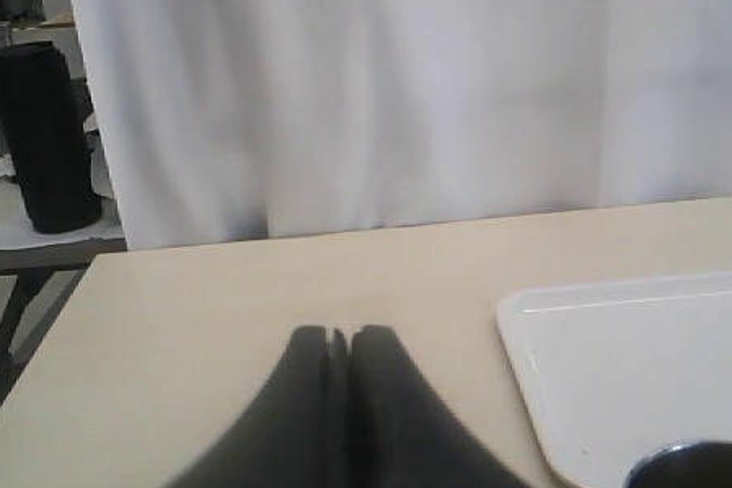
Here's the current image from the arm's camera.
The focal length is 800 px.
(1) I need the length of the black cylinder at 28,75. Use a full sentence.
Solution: The span of the black cylinder at 28,75 along its longest direction is 20.0cm.
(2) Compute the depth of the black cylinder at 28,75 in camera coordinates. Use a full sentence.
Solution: The black cylinder at 28,75 has a depth from the camera of 81.5cm.
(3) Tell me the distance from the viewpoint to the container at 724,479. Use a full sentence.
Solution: From the viewpoint of this photo, the container at 724,479 is 35.5cm away.
